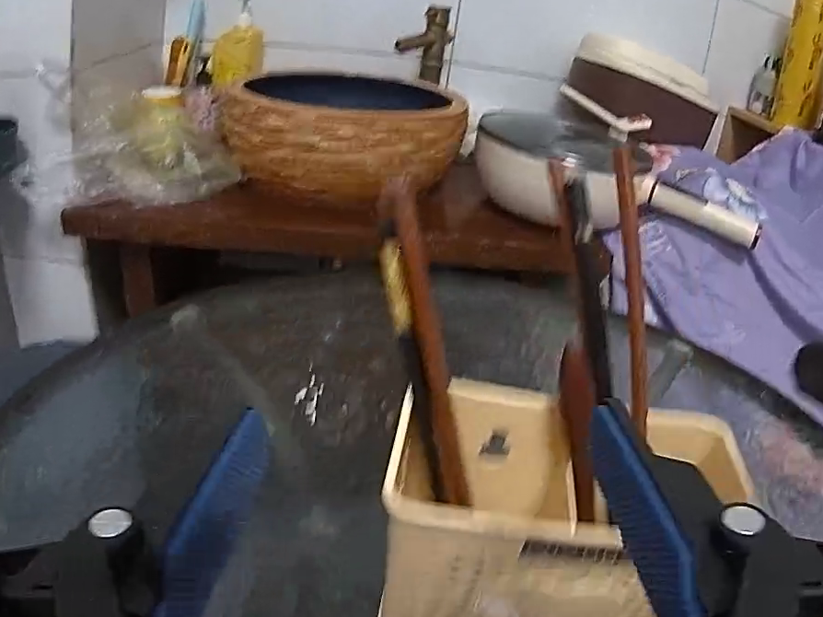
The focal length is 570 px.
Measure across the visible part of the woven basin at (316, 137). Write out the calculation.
True span ≈ 34.2 cm
Edges: (223, 127), (457, 150)
Span in pixels = √((457 - 223)² + (150 - 127)²) = 235 px
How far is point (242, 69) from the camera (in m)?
0.97
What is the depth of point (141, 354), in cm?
44.3
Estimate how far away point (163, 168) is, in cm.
74.0
